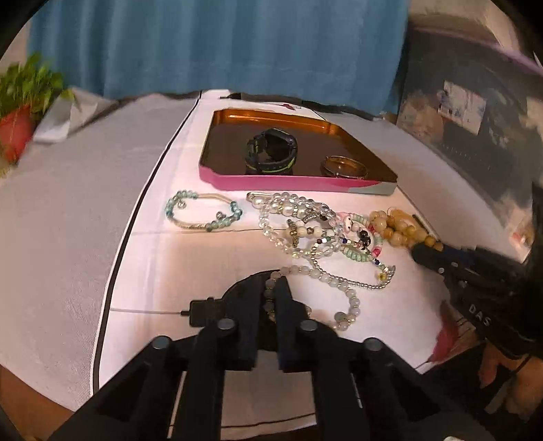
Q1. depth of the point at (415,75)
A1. Roughly 46.5 centimetres.

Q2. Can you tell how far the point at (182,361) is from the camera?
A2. Roughly 6.1 centimetres.

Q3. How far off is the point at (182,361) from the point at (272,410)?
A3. Roughly 5.5 centimetres.

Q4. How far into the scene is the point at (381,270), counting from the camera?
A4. Roughly 15.1 centimetres.

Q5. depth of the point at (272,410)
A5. Roughly 7.4 centimetres.

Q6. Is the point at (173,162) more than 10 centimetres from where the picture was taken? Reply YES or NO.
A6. YES.

